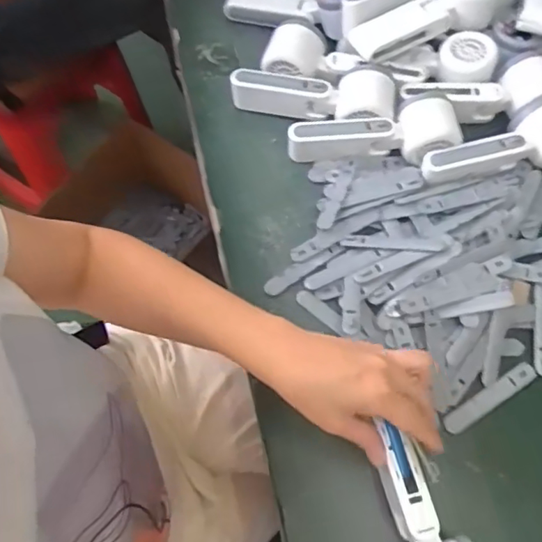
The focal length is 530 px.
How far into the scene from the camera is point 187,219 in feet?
4.222

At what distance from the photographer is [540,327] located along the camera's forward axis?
48.4cm

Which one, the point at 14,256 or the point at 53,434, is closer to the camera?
the point at 53,434

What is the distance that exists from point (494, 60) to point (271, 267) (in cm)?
31.7

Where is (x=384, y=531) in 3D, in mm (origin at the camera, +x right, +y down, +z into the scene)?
(89, 204, 417)

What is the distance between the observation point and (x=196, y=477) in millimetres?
549

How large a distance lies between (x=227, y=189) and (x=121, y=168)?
78.1 cm

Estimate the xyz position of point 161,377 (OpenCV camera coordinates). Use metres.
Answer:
(-0.116, 0.113, 0.567)

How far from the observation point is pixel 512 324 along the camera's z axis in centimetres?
48.2

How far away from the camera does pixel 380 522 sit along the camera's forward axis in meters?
0.420

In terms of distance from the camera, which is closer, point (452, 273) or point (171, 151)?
point (452, 273)

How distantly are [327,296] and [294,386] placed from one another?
13.2 cm

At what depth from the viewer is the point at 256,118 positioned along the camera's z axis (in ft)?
1.880

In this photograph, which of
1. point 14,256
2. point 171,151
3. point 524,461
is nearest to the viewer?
point 14,256

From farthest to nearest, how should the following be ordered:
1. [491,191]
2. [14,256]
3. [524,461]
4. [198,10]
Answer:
[198,10] > [491,191] > [524,461] > [14,256]

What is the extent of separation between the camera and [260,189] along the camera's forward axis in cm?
54.1

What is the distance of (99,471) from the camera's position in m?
0.313

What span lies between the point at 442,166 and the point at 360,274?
0.139m

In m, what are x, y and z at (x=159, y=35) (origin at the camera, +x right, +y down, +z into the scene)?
(-0.190, -0.403, 0.914)

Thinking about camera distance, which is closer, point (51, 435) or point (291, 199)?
point (51, 435)

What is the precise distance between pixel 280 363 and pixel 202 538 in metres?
0.267

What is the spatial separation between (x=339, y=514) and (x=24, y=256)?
12.19 inches

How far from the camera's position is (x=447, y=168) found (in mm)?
522
